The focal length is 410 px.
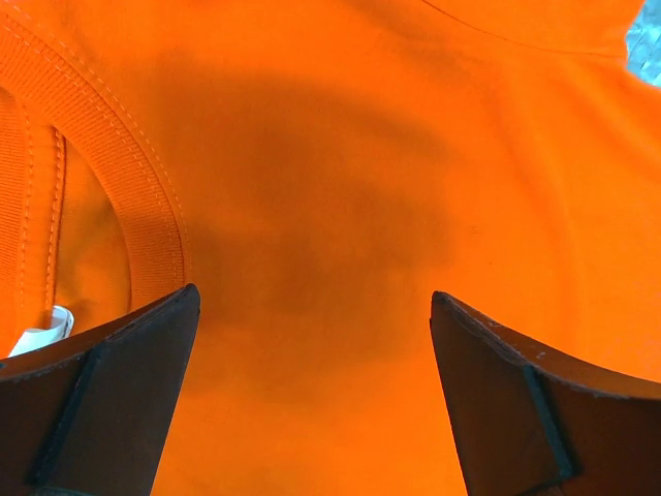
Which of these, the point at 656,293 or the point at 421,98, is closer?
the point at 421,98

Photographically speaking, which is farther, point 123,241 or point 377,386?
point 377,386

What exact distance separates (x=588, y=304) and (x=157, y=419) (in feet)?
0.815

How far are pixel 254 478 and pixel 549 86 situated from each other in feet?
0.812

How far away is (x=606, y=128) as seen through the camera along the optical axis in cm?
20.5

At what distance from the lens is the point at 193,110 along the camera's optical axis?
14.9cm

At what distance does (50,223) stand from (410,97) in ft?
0.484

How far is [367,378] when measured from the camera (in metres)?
0.218

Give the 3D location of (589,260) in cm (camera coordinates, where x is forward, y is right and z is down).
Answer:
(23.4, 15.2, 0.6)

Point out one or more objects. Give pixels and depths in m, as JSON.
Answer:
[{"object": "ribbed collar", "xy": [135, 207], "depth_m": 0.152}]

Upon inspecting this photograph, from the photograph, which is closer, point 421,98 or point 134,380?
point 134,380

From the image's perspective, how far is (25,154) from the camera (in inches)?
5.32

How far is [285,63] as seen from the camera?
154mm

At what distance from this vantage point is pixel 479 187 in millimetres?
196

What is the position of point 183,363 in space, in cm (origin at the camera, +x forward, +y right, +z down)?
(13.5, -4.9, 3.8)

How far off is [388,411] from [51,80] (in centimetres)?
21.6

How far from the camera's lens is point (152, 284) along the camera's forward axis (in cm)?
16.5

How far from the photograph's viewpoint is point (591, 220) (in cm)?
22.4
